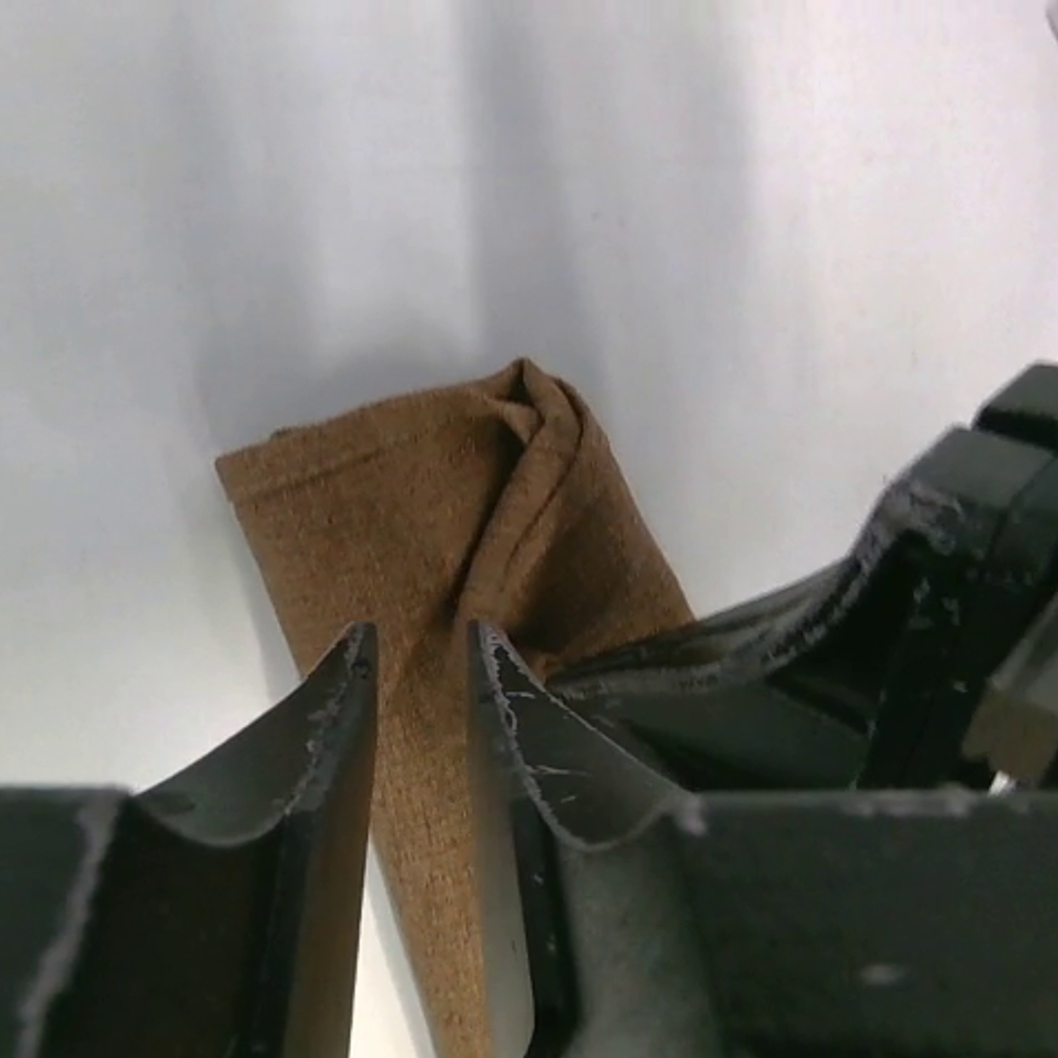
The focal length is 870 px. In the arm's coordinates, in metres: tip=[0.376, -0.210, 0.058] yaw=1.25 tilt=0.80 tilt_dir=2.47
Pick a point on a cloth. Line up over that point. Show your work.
Cloth: at (424, 511)
Going straight down, the gripper lands at: (374, 599)
Offset right in the image ~ 0.011 m
Offset up in the image ~ 0.018 m
Image right, in the arm's axes = (cos(yaw), sin(yaw)) = (cos(1.25), sin(1.25)) = (0.315, 0.949)
Image up, in the arm's axes = (-sin(yaw), cos(yaw)) = (-0.949, 0.315)
Move = offset right * image right + offset up * image up = 0.011 * (0.315, 0.949) + 0.018 * (-0.949, 0.315) = (-0.014, 0.016) m
New position = tip + move = (0.376, -0.210) + (-0.014, 0.016) = (0.362, -0.194) m
Length of the move = sqrt((-0.014)**2 + 0.016**2) = 0.021 m
Lined up before the move (within 0.02 m)? 0.021 >= 0.02, so no
